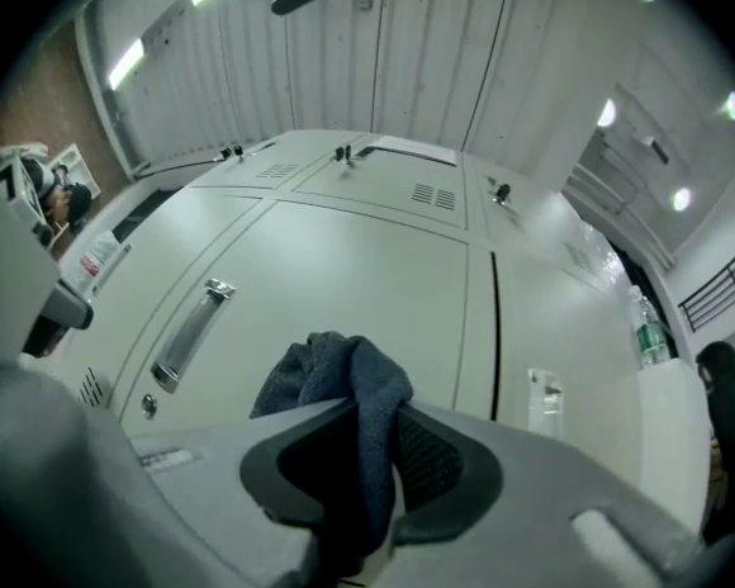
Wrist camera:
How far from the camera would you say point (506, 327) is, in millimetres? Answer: Somewhere near 147 mm.
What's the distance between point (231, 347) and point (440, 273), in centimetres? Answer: Looks like 19.8 cm.
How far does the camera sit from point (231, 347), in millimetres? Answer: It's about 131 mm away.
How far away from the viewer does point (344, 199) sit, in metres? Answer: 0.253 m.
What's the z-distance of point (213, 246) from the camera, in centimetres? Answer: It's 19.6 cm away.
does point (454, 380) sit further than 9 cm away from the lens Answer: yes
